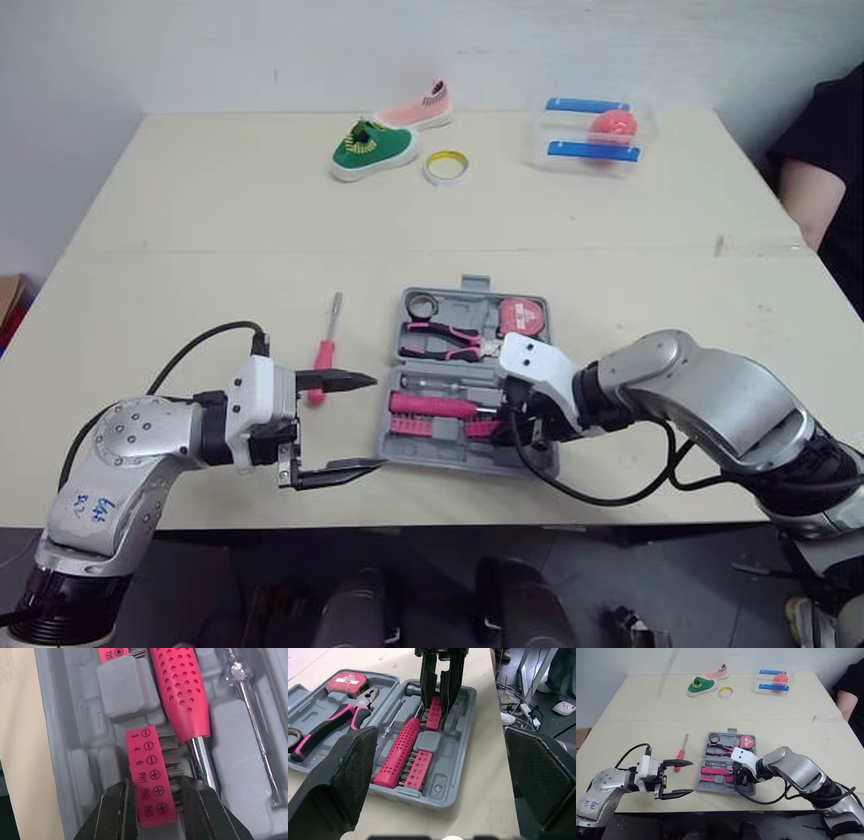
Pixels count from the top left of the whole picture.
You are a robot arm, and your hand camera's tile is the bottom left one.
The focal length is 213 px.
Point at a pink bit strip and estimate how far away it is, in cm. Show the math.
Pixel: (149, 764)
Opposite edges: (140, 728), (159, 825)
Apparent size = √((159 − 140)² + (825 − 728)²) = 99 px
Physical size ≈ 4.5 cm
Depth = focal length × physical size / apparent size = 213 × 4.5 / 99 = 9.7 cm
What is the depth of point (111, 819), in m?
0.066
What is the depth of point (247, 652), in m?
0.104
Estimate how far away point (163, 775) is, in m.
0.094
